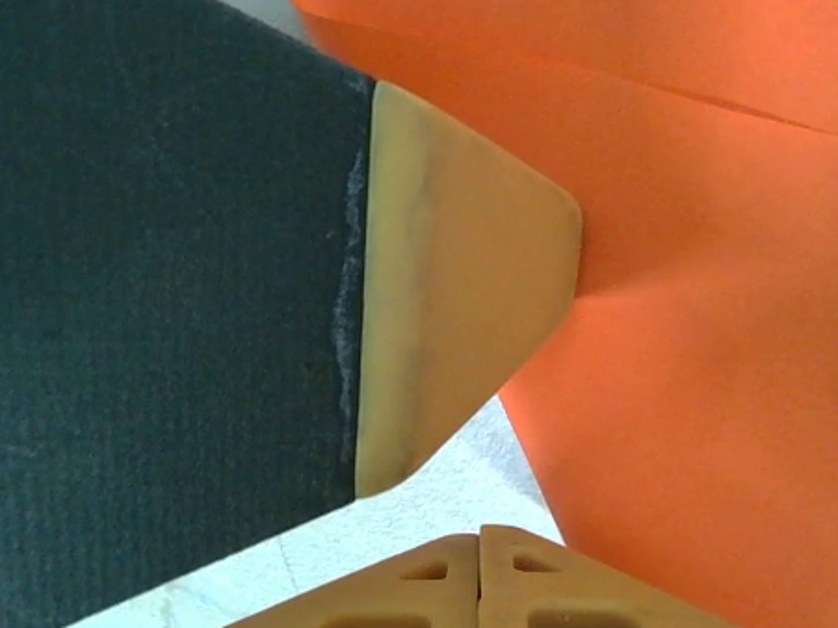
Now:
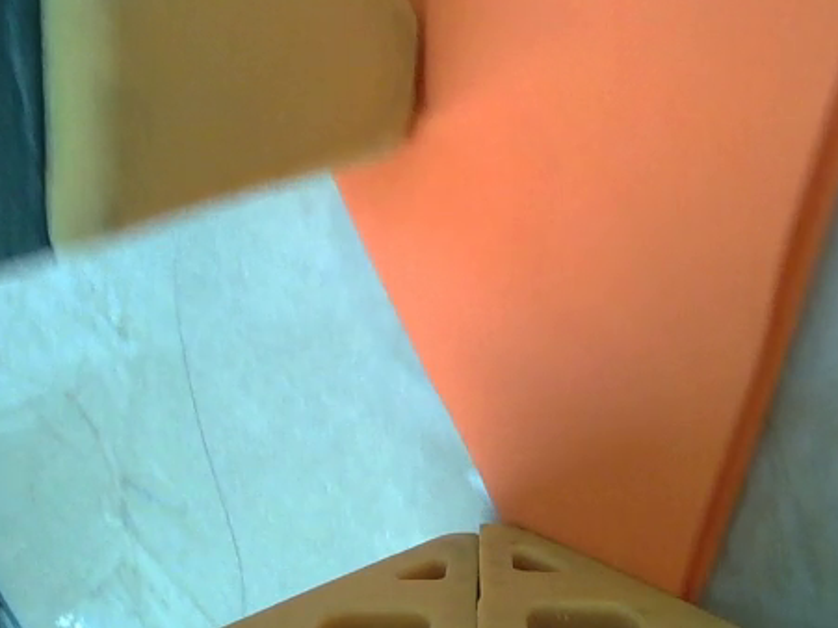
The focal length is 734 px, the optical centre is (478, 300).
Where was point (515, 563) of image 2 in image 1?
on the gripper
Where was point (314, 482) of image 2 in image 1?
hidden
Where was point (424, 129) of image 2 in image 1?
[581, 305]
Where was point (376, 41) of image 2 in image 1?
[558, 244]
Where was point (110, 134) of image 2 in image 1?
[412, 389]
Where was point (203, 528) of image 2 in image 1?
out of view
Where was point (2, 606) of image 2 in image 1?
out of view
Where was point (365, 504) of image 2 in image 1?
hidden
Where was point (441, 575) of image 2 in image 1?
on the gripper
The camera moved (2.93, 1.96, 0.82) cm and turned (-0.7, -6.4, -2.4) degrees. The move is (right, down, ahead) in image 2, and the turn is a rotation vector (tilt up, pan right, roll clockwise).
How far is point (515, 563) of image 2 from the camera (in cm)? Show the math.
Match in image 1: it moves with the camera, so can't triangulate
Depth ≈ 8.3 cm
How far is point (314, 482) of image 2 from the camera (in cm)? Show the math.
Match in image 1: hidden, so can't triangulate
Depth ≈ 11.9 cm
